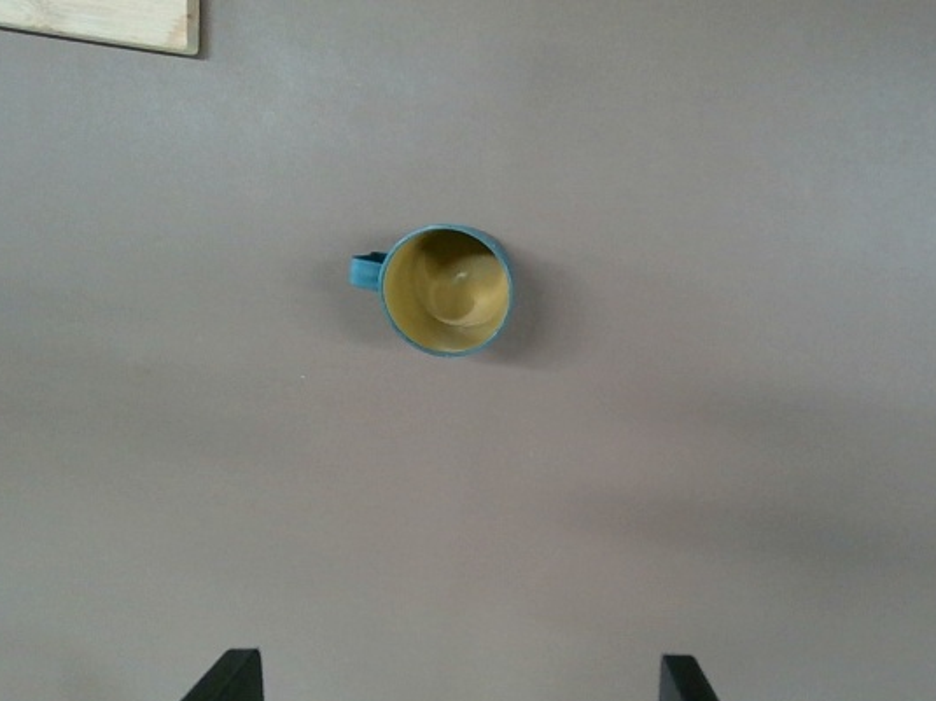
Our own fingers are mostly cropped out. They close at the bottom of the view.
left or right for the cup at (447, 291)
left
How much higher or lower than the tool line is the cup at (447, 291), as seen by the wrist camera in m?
up: 0.118
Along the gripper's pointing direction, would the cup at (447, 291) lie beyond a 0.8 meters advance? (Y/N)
N.
